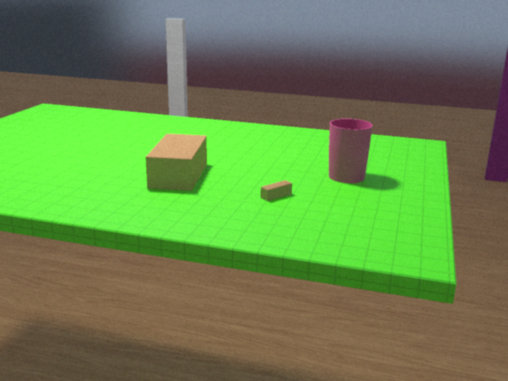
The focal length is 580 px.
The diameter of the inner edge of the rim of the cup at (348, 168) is 7 centimeters.
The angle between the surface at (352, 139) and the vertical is 1 deg.
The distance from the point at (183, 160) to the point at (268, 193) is 14 centimeters.
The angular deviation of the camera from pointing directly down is 68 deg.
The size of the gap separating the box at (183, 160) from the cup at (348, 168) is 22 centimeters.
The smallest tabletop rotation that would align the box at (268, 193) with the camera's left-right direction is 38 deg.
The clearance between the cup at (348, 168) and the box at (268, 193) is 10 centimeters.
